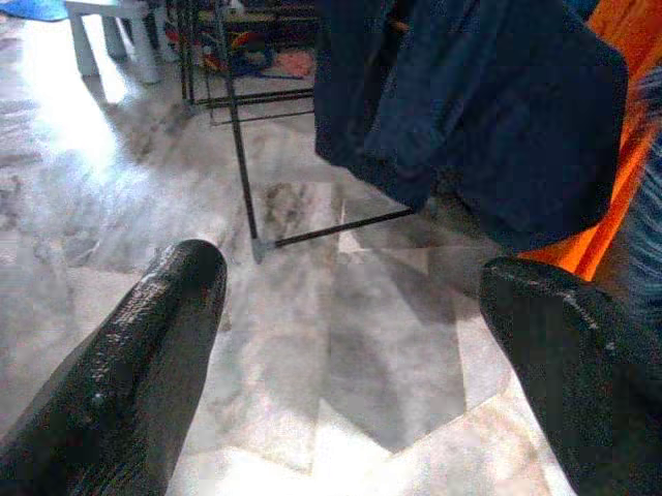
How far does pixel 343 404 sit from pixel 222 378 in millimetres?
242

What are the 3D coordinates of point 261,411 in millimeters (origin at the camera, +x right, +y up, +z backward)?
(-136, -308, -786)

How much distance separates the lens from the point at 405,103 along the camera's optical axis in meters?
0.45

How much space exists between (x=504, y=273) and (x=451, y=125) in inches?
15.23

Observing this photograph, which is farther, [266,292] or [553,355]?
[266,292]

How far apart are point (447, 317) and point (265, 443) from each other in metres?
0.49

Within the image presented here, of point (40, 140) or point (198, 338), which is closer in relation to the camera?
point (198, 338)

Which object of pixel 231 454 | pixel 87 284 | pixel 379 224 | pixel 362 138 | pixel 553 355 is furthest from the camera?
pixel 379 224

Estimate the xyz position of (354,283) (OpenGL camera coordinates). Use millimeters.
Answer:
(50, -87, -1018)

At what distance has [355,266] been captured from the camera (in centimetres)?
105.9

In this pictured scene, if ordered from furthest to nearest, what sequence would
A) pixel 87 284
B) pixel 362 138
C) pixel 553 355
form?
pixel 87 284, pixel 362 138, pixel 553 355

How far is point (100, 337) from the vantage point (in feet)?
0.20

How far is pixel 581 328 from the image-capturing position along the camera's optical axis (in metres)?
0.07

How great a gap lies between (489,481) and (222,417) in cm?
49.5

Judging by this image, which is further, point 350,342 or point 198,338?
point 350,342

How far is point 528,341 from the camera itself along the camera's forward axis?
3.30 inches

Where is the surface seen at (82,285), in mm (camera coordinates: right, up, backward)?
(-562, -85, -936)

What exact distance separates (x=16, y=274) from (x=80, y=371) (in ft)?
3.65

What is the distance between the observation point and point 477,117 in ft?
1.42

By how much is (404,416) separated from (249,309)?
39.8 cm

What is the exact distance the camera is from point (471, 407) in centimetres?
83.7

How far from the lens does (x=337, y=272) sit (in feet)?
3.41

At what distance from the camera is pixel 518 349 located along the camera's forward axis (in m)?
0.09
